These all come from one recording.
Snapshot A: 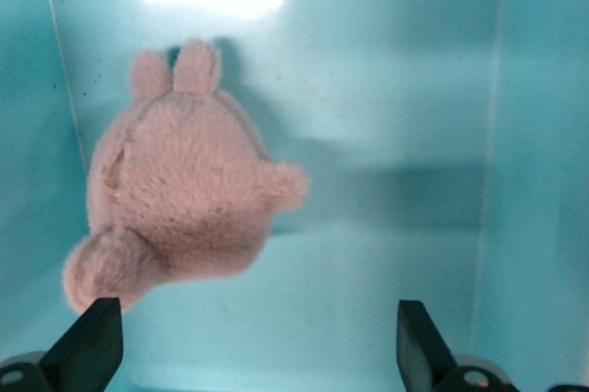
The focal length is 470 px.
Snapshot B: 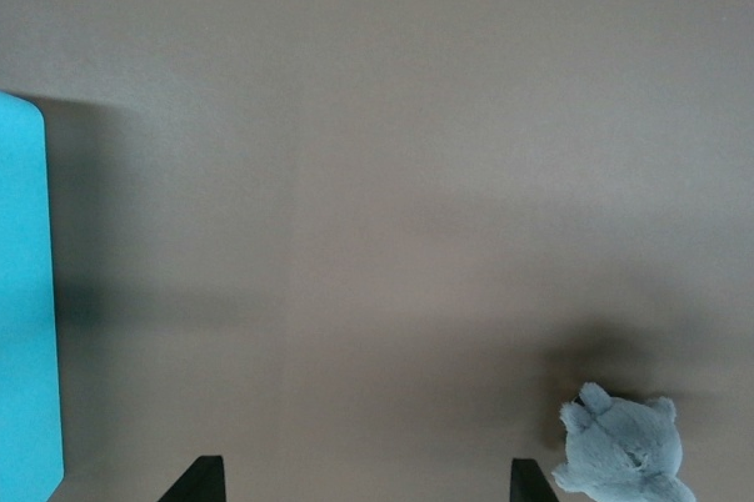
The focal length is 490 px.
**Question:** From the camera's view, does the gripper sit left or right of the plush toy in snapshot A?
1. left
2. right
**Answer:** 2.

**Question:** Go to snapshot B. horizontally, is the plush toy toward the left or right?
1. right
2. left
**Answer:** 1.

